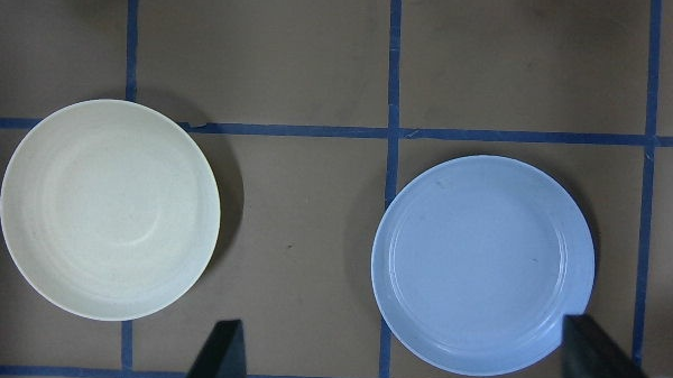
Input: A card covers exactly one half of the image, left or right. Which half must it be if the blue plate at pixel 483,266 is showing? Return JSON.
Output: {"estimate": "left"}
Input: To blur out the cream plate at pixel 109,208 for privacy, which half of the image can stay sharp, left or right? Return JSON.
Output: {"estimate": "right"}
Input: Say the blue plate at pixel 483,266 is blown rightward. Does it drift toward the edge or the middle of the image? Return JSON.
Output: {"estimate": "the edge"}
